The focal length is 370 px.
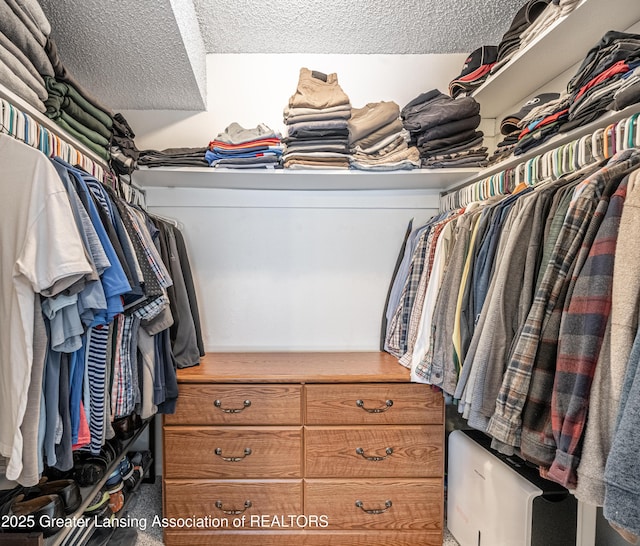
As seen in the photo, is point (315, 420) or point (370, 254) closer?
point (315, 420)

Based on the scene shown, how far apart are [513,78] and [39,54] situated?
1725 millimetres

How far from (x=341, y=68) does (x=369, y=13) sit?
341 millimetres

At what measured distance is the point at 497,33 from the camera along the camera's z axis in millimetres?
1857

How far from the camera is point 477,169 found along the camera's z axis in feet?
5.61

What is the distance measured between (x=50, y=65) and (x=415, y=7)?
147 centimetres

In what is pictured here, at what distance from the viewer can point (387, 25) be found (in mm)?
1799

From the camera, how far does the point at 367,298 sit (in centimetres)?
210

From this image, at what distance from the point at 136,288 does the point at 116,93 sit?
130 cm

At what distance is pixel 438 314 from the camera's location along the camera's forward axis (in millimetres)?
1394

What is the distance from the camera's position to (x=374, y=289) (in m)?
2.10

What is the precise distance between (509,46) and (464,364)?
1.31m

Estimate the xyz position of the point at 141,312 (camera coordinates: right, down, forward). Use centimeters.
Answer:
(-55, 12, 115)

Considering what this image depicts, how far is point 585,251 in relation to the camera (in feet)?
2.70

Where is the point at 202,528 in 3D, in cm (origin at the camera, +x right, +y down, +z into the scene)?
(-48, 105, 153)

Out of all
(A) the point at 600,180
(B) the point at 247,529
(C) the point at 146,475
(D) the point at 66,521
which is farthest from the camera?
(C) the point at 146,475

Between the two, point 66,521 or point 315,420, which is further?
point 315,420

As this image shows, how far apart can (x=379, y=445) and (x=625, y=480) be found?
39.5 inches

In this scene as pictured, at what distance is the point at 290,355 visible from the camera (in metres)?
1.96

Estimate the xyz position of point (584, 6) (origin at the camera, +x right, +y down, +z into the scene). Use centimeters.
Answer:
(82, -82, 116)

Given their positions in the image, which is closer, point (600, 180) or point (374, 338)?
point (600, 180)

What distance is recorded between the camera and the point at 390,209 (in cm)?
208

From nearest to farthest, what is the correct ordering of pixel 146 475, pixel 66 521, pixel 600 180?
1. pixel 600 180
2. pixel 66 521
3. pixel 146 475
